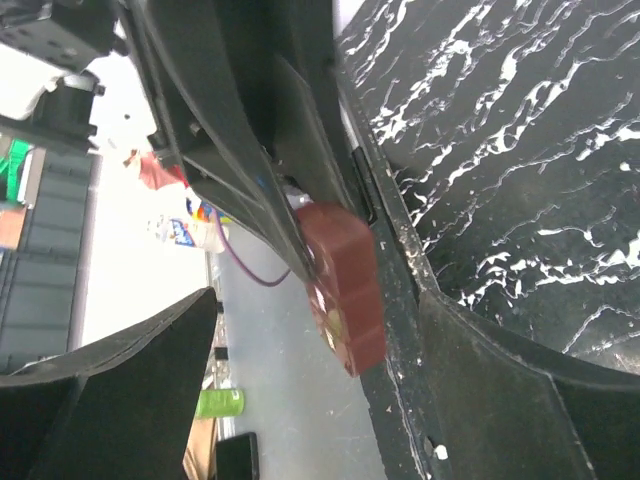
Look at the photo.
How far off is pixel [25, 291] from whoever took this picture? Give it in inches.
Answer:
Close to 79.4 inches.
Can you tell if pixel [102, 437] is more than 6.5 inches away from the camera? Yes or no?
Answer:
No
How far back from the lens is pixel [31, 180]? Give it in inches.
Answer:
Estimated at 33.8 inches.
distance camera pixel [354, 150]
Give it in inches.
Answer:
Close to 23.1 inches.
